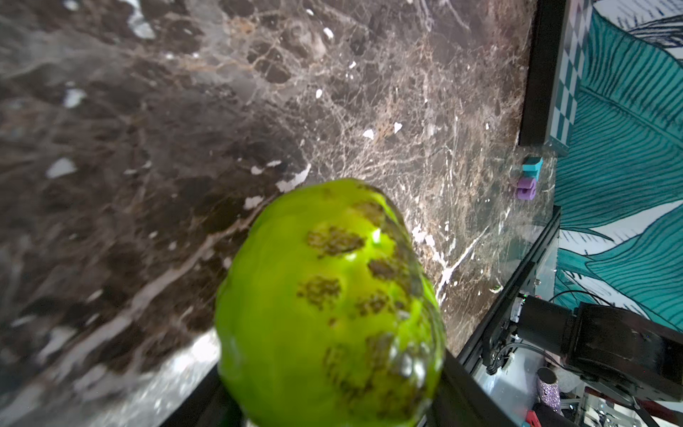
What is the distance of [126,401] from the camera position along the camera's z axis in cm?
8.9

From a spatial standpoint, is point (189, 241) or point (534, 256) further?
point (534, 256)

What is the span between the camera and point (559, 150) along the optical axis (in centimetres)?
34.3

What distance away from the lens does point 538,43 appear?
11.66 inches

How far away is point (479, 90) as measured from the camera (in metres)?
0.230

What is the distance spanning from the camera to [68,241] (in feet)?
0.245

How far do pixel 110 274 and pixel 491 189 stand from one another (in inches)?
12.82

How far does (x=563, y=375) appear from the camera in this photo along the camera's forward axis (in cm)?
58.4

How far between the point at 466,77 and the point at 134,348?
276mm

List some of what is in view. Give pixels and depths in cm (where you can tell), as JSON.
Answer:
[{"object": "custard apple", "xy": [329, 307]}, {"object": "counter", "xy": [333, 91], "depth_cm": 12.8}]

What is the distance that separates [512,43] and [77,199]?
0.376m

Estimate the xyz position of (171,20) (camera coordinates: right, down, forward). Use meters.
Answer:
(-0.057, -0.061, 0.083)

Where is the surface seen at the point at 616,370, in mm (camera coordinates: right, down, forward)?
(298, 162, 254)

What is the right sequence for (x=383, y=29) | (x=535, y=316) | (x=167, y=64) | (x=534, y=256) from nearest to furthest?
(x=167, y=64), (x=383, y=29), (x=535, y=316), (x=534, y=256)

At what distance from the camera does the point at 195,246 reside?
0.318ft

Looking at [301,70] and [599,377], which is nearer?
[301,70]

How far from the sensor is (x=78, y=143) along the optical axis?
0.074 meters

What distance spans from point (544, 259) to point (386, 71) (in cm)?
53.7
